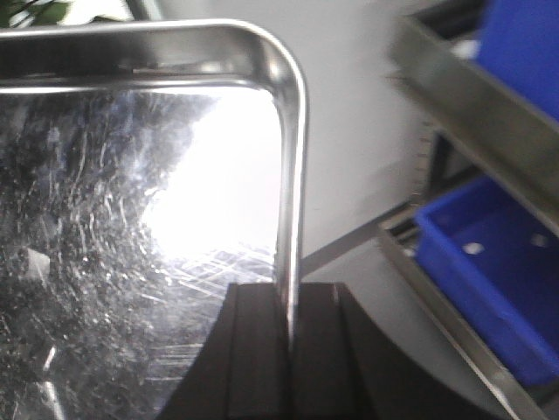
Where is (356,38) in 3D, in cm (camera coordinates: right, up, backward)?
(13.5, 27.1, -75.0)

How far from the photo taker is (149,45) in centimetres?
16.3

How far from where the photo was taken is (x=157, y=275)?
6.27 inches

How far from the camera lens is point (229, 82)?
0.538 ft

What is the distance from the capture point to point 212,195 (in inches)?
6.26

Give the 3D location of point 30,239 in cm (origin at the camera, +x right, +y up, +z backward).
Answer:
(-9.5, -1.7, -16.7)

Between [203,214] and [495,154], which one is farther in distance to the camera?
[495,154]

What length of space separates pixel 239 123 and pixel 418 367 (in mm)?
109

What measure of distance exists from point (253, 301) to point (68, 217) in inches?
3.86

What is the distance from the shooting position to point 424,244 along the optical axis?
931mm

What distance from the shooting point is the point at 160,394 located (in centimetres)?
15.8

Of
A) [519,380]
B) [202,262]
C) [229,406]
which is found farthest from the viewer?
[519,380]

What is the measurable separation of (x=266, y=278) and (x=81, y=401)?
8.2cm

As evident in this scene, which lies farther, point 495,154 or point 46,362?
point 495,154

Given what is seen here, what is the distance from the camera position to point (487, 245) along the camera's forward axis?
1.014 m

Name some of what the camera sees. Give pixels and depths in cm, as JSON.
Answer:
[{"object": "silver tray", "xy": [132, 175], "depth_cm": 16.3}]

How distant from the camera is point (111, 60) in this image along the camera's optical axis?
0.170 m

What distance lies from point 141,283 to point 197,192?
40 mm
